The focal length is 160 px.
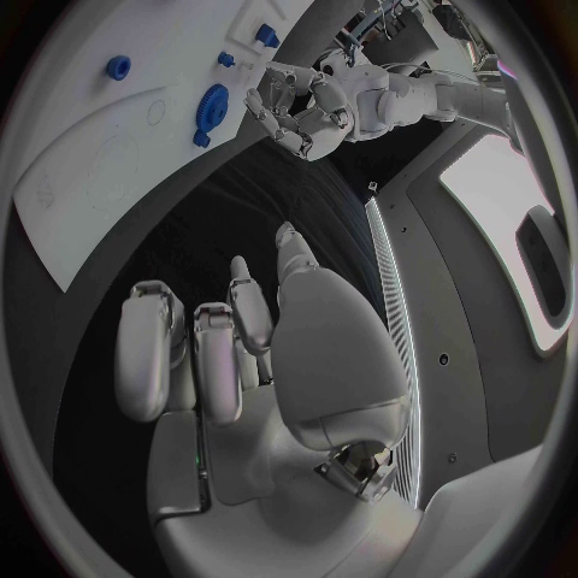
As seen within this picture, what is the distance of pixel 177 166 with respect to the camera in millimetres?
171

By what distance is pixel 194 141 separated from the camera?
16.8 centimetres

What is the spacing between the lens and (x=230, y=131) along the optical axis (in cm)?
24.7

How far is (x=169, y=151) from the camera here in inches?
5.46

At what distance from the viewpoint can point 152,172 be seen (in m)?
0.133
